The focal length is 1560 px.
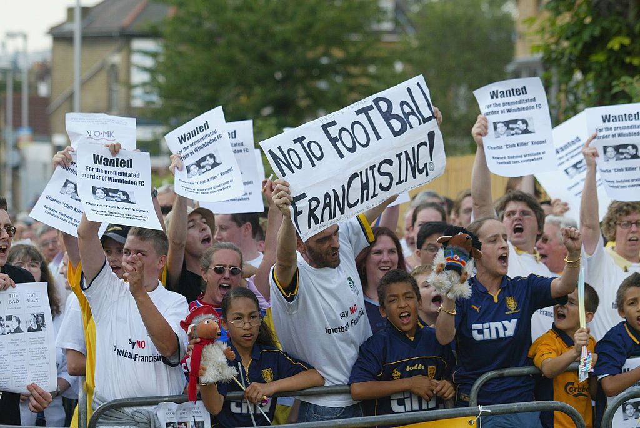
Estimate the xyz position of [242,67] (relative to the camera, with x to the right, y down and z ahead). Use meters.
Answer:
(-2.44, -4.61, 49.03)

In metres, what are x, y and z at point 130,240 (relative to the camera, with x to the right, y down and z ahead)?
(-1.23, 0.17, 10.17)

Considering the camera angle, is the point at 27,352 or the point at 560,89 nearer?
the point at 27,352

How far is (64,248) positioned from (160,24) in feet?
138

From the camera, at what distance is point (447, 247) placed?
30.6 feet

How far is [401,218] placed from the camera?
27859mm

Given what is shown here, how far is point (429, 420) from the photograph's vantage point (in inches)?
335

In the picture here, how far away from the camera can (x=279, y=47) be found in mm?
49219

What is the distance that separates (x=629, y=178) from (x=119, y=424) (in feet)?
15.6

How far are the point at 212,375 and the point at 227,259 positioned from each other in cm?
195

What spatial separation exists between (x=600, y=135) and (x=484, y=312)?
287 centimetres

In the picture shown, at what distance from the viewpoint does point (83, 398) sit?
9.55 m

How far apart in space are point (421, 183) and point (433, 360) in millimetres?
1265

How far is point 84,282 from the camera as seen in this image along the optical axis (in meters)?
9.52

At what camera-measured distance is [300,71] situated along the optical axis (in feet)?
164

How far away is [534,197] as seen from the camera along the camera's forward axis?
12.6 meters

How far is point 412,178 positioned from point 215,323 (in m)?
2.31

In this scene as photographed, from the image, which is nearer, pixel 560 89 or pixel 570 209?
pixel 570 209

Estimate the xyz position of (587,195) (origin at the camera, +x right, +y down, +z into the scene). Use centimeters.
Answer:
(193, -13, 1130)

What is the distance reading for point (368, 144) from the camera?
1020cm

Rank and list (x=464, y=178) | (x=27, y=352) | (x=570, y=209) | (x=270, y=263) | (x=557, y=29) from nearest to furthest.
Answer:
1. (x=27, y=352)
2. (x=270, y=263)
3. (x=570, y=209)
4. (x=557, y=29)
5. (x=464, y=178)

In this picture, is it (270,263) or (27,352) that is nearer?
(27,352)

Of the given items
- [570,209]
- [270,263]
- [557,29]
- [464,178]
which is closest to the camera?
[270,263]
